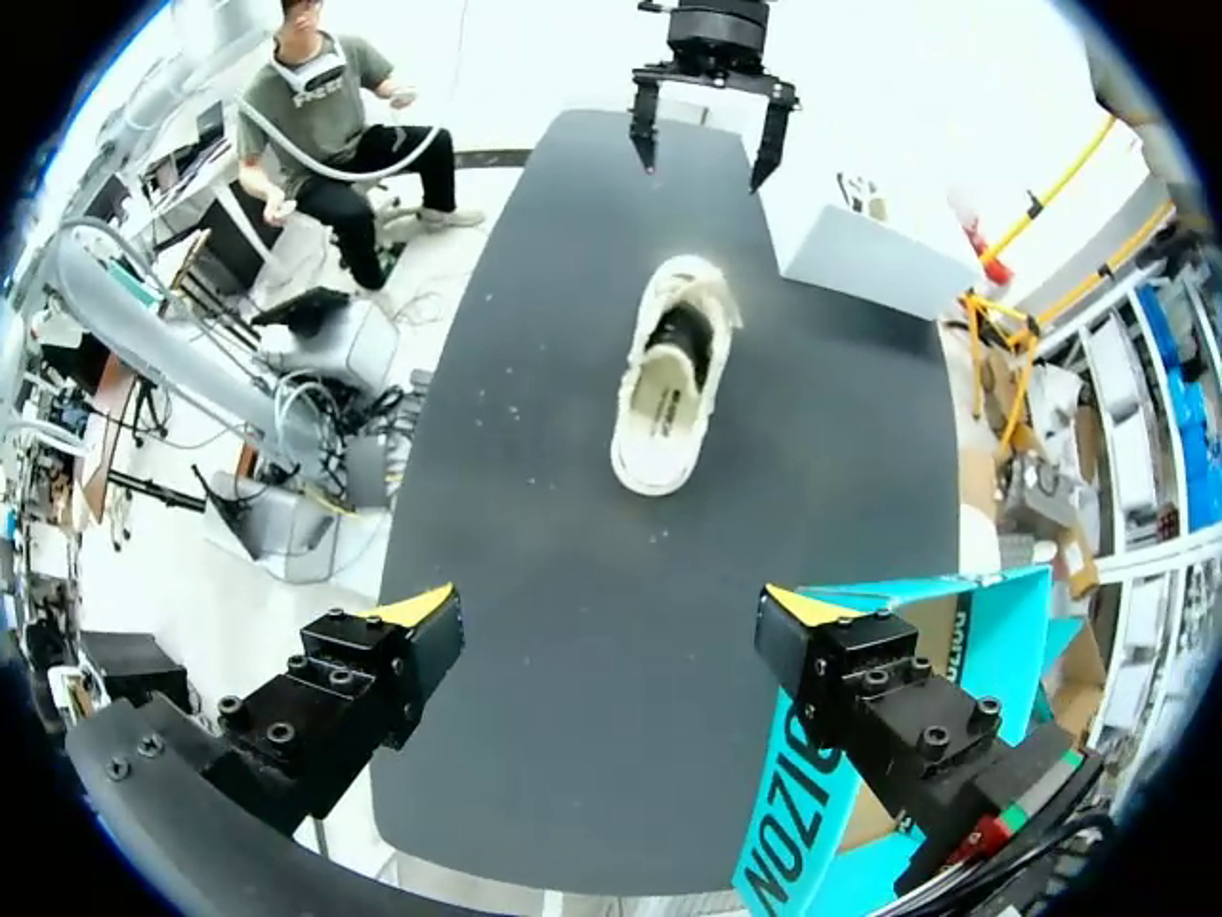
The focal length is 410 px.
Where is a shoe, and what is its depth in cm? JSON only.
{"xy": [690, 316], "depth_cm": 35.1}
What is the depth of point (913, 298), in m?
0.43
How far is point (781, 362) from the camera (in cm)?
42.6
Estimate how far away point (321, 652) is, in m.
0.06
